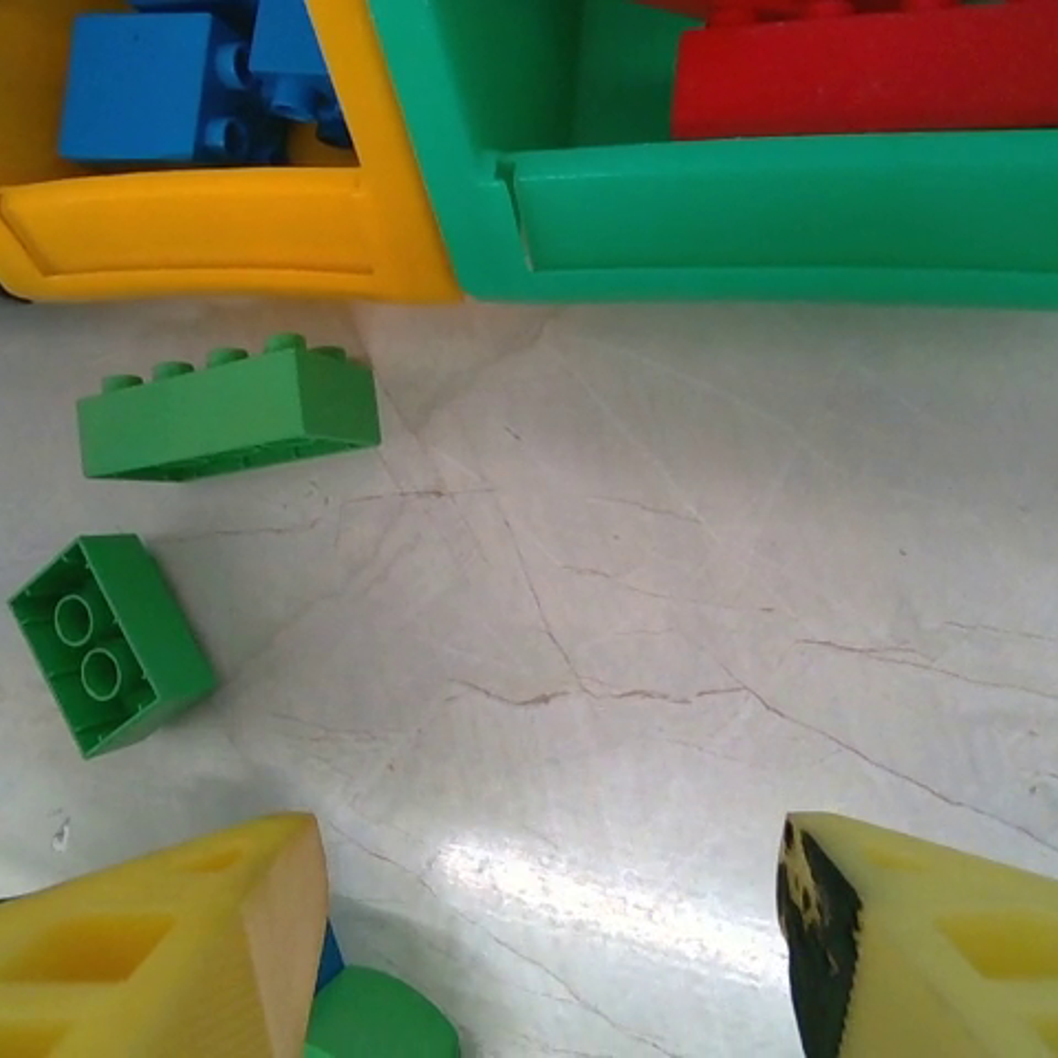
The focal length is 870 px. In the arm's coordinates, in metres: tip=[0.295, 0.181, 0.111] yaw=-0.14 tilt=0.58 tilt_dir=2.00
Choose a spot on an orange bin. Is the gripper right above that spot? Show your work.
Orange bin: pixel (195, 219)
Where the gripper would land: (700, 701)
Gap right in the image ~ -0.094 m
Gap up in the image ~ 0.102 m
Image right, in the arm's axes = (cos(yaw), sin(yaw)) = (cos(-0.14), sin(-0.14)) = (0.990, -0.140)
Image up, in the arm's axes = (-sin(yaw), cos(yaw)) = (0.140, 0.990)
Move = gap right * image right + gap up * image up = -0.094 * (0.990, -0.140) + 0.102 * (0.140, 0.990) = (-0.079, 0.114) m
Target = tip + move = (0.295, 0.181) + (-0.079, 0.114) = (0.216, 0.295) m
Length of the move = sqrt((-0.079)**2 + 0.114**2) = 0.139 m
Lined up (within 0.02 m)? 0.139 >= 0.02, so no
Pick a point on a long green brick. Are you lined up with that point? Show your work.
Long green brick: pixel (228, 413)
Where the gripper would land: (700, 701)
Gap right in the image ~ -0.096 m
Gap up in the image ~ 0.063 m
Image right, in the arm's axes = (cos(yaw), sin(yaw)) = (cos(-0.14), sin(-0.14)) = (0.990, -0.140)
Image up, in the arm's axes = (-sin(yaw), cos(yaw)) = (0.140, 0.990)
Move = gap right * image right + gap up * image up = -0.096 * (0.990, -0.140) + 0.063 * (0.140, 0.990) = (-0.086, 0.076) m
Target = tip + move = (0.295, 0.181) + (-0.086, 0.076) = (0.209, 0.257) m
Length of the move = sqrt((-0.086)**2 + 0.076**2) = 0.115 m
Lined up (within 0.02 m)? 0.115 >= 0.02, so no
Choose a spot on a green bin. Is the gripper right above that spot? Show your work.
Green bin: pixel (814, 212)
Where the gripper would land: (700, 701)
Gap right in the image ~ 0.027 m
Gap up in the image ~ 0.087 m
Image right, in the arm's axes = (cos(yaw), sin(yaw)) = (cos(-0.14), sin(-0.14)) = (0.990, -0.140)
Image up, in the arm's axes = (-sin(yaw), cos(yaw)) = (0.140, 0.990)
Move = gap right * image right + gap up * image up = 0.027 * (0.990, -0.140) + 0.087 * (0.140, 0.990) = (0.039, 0.082) m
Target = tip + move = (0.295, 0.181) + (0.039, 0.082) = (0.334, 0.263) m
Length of the move = sqrt(0.039**2 + 0.082**2) = 0.091 m
Lined up (within 0.02 m)? 0.091 >= 0.02, so no
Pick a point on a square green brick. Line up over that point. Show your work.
Square green brick: pixel (113, 644)
Where the gripper would land: (700, 701)
Gap right in the image ~ -0.145 m
Gap up in the image ~ 0.010 m
Image right, in the arm's axes = (cos(yaw), sin(yaw)) = (cos(-0.14), sin(-0.14)) = (0.990, -0.140)
Image up, in the arm's axes = (-sin(yaw), cos(yaw)) = (0.140, 0.990)
Move = gap right * image right + gap up * image up = -0.145 * (0.990, -0.140) + 0.010 * (0.140, 0.990) = (-0.142, 0.030) m
Target = tip + move = (0.295, 0.181) + (-0.142, 0.030) = (0.153, 0.211) m
Length of the move = sqrt((-0.142)**2 + 0.030**2) = 0.145 m
Lined up before moving (within 0.02 m)? 0.145 >= 0.02, so no
